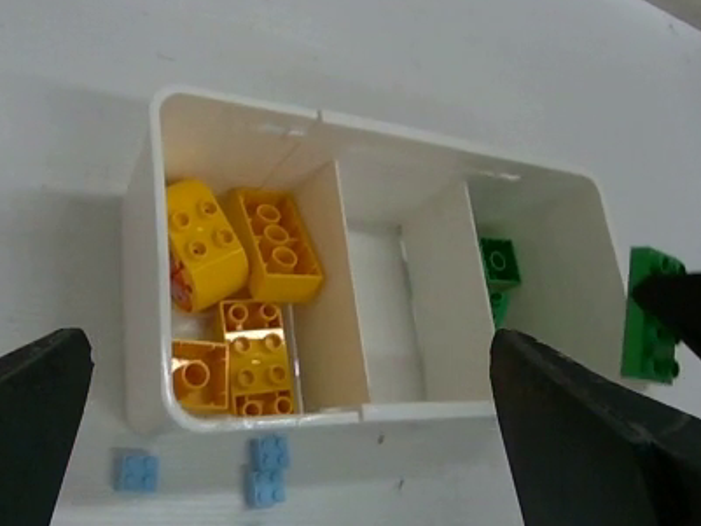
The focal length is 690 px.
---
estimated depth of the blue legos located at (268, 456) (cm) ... 33.4
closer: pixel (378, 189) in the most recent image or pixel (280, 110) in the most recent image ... pixel (280, 110) in the most recent image
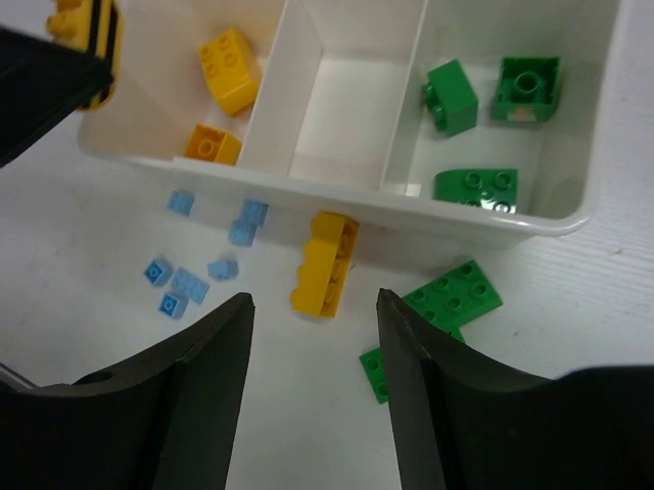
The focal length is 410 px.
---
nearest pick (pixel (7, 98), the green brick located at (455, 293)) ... pixel (7, 98)
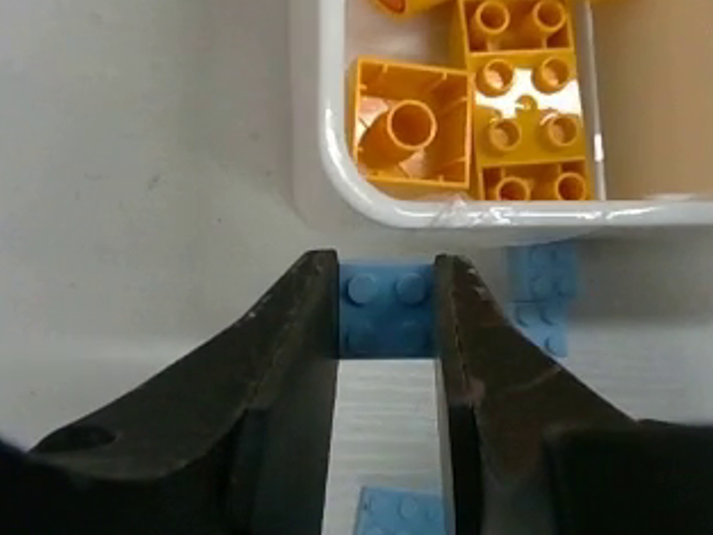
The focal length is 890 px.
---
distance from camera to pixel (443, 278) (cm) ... 12.8
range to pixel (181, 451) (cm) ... 7.2
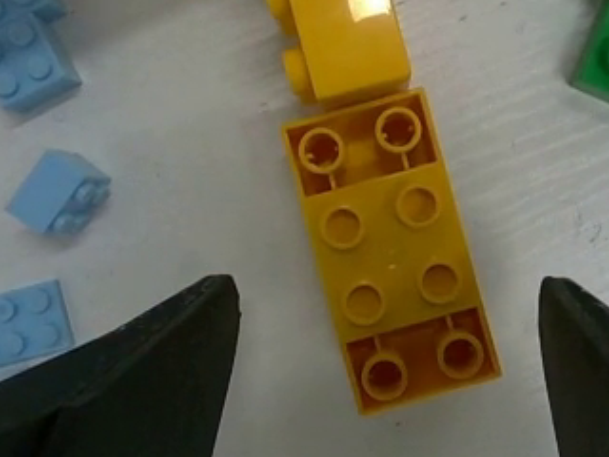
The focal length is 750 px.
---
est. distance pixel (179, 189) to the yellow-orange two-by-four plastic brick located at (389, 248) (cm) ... 5.4
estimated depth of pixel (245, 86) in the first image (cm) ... 41.9
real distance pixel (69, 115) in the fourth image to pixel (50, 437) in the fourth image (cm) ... 11.6
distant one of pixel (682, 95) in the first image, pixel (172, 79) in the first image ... pixel (682, 95) in the first image
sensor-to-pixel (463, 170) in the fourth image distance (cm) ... 17.1
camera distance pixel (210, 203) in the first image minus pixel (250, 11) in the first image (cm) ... -11.6
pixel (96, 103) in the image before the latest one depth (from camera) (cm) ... 22.9
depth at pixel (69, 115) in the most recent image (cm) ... 18.1
